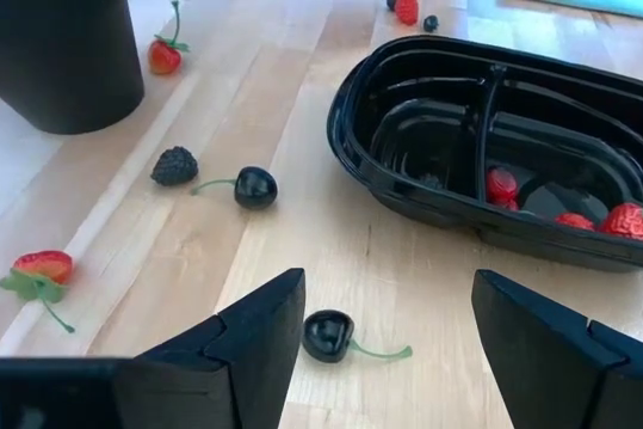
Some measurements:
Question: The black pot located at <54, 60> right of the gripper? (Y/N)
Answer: N

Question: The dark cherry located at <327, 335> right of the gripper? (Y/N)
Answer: N

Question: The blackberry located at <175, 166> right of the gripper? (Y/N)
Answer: N

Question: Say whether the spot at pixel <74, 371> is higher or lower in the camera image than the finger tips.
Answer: lower

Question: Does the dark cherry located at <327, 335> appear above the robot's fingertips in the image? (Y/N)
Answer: N

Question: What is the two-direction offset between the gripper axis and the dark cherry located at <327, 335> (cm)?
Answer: 2.4 cm left, 5.6 cm down

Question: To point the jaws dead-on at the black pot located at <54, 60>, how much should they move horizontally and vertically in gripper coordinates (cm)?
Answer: 18.1 cm left, 6.6 cm up

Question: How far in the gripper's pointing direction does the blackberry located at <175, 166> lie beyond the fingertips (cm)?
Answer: 13.4 cm

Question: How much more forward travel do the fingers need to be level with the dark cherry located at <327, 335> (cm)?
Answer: 5.3 cm

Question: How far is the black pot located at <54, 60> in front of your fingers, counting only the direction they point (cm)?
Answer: 13.6 cm

